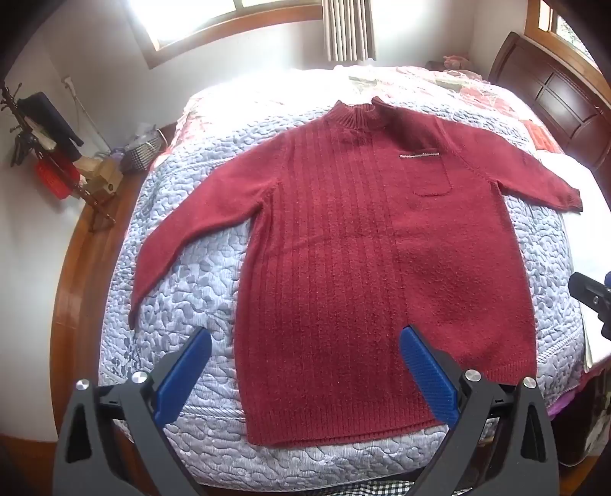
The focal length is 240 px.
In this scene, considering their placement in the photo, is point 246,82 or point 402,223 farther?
point 246,82

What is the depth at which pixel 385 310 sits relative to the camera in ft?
0.913

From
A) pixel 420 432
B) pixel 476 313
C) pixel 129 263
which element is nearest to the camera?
pixel 420 432

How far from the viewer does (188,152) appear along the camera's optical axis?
48.4cm

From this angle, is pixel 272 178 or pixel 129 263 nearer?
pixel 272 178

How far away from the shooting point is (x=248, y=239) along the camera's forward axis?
35.8 cm

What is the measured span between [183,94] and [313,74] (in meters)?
1.164

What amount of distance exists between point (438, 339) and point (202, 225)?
382 millimetres

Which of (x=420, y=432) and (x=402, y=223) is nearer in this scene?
(x=420, y=432)

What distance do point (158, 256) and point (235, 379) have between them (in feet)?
0.815

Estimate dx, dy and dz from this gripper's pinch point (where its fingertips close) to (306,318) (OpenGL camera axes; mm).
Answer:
(3, -40, -155)

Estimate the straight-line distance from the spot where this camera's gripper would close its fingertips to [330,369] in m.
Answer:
0.166

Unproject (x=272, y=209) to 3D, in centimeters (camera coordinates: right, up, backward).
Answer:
(-5.3, 8.0, -37.1)

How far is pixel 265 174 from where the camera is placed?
411mm

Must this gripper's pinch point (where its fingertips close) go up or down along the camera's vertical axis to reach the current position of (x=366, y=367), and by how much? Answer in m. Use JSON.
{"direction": "down", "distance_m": 0.098}

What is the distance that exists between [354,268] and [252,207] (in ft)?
0.618

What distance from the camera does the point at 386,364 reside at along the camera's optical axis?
25.2 cm

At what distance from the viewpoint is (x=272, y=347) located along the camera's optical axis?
27.9 centimetres

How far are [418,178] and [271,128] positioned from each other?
0.330 metres

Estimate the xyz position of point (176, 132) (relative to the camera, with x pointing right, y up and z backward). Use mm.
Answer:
(-683, 674, -972)

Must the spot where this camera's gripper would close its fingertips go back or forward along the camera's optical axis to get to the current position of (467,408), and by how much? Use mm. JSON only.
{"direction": "back", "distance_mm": 83}

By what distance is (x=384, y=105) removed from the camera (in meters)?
0.371

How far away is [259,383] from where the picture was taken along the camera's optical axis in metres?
0.260

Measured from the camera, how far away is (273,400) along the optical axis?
0.252 m

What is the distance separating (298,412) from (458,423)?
0.251 metres

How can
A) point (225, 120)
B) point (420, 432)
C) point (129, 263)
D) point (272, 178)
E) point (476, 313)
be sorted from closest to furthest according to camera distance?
point (420, 432) → point (476, 313) → point (272, 178) → point (129, 263) → point (225, 120)

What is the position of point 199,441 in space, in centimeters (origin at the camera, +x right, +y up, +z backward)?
(-15.5, -27.0, -23.9)
